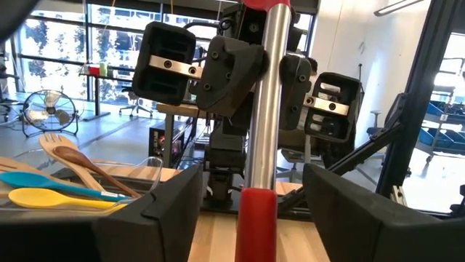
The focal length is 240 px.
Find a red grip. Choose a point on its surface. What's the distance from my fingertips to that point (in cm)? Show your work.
Where the fingertips would meet: at (255, 174), depth ≈ 11.0 cm
Red grip: at (257, 225), depth ≈ 9.1 cm
Forward = object depth − fingertip depth = 9.1 − 11.0 = -1.9 cm
Right of the fingertips ≈ -0.1 cm
Down from the fingertips ≈ 1.7 cm
Straight-line distance = √(forward² + right² + down²) = √((-1.9)² + (-0.1)² + 1.7²) = 2.6 cm
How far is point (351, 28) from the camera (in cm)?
390.3
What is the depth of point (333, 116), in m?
0.21
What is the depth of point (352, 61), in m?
3.98
